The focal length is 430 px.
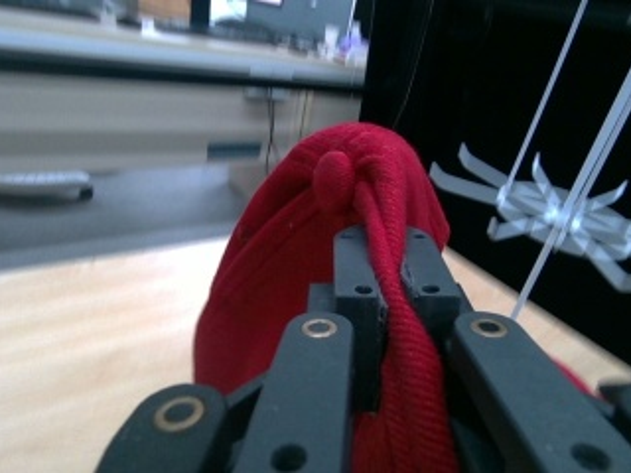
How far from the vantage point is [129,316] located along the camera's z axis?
434mm

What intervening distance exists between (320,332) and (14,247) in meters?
1.71

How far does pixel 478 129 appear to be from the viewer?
139.9 cm

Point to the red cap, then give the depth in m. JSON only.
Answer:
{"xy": [288, 247], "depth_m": 0.155}

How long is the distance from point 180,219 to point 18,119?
0.71 m

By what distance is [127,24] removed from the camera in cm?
140.7

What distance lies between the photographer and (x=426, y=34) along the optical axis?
57.07 inches

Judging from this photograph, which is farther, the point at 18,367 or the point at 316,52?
the point at 316,52

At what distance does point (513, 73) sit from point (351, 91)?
0.54m

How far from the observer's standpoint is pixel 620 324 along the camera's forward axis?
42.68 inches

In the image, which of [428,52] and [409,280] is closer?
[409,280]

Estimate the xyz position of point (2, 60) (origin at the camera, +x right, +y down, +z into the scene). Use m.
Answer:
(-0.620, -0.351, 0.874)

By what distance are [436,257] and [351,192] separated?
0.140 ft

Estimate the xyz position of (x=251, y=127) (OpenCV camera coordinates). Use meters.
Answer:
(-0.235, -0.404, 1.594)

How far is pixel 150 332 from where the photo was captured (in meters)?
0.42

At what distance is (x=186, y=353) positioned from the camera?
0.40 meters

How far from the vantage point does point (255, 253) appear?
0.16 metres

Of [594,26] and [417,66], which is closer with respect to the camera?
[594,26]
